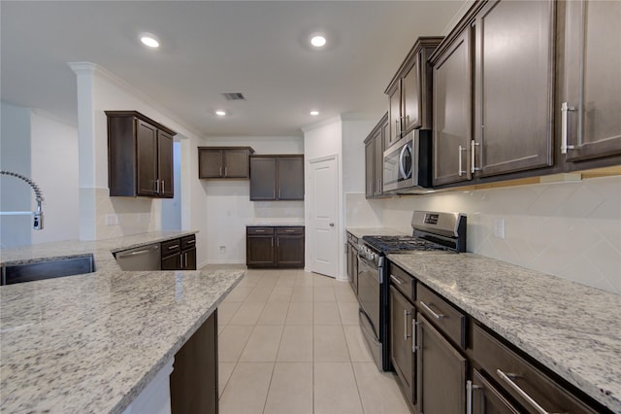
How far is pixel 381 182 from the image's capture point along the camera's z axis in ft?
9.73

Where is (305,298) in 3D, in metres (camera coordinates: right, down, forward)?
(-0.07, 1.26, 3.38)

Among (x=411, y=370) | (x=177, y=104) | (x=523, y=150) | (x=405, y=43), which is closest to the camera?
(x=523, y=150)

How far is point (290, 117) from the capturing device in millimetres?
4184

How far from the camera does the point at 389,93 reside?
238 centimetres

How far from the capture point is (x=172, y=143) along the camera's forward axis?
3.52 m

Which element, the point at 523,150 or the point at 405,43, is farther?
the point at 405,43

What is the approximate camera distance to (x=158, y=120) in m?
3.71

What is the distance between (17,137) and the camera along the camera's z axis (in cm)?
381

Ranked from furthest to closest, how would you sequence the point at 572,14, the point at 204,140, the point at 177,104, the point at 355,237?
the point at 204,140
the point at 177,104
the point at 355,237
the point at 572,14

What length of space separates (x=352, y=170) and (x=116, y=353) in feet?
12.8

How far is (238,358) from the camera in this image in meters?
2.12

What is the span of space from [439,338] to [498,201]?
0.96 meters

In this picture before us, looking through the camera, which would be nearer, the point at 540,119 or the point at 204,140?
the point at 540,119

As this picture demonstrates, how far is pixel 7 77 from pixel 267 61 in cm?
317

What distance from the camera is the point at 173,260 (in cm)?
310

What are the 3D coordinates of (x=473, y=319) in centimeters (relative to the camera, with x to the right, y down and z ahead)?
(61, 42, 92)

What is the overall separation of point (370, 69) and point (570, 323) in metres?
2.76

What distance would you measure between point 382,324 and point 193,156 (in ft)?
14.9

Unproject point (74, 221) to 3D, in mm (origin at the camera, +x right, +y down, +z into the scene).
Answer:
(-4455, 265, 4625)

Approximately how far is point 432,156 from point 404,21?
3.97 feet

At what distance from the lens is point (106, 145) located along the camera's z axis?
2.77m

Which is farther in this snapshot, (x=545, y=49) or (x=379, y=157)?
(x=379, y=157)
